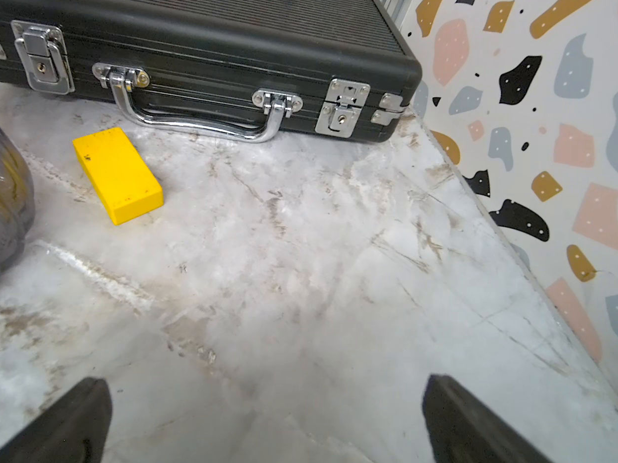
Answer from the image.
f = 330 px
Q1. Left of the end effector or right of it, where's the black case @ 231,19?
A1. Left, no doubt.

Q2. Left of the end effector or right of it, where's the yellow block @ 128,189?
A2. Left, no doubt.

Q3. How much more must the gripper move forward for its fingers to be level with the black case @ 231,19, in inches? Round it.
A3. I'd say 7 in.

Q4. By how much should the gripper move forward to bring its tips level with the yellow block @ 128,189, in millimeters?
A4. Approx. 108 mm.

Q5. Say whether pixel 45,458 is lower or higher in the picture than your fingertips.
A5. In the picture, pixel 45,458 appears lower than the fingertips.

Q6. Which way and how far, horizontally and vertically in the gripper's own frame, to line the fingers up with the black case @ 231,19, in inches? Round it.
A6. Move the gripper 1 in left and 4 in up.

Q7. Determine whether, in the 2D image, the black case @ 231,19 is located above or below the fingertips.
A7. The black case @ 231,19 appears above the fingertips in the 2D image.

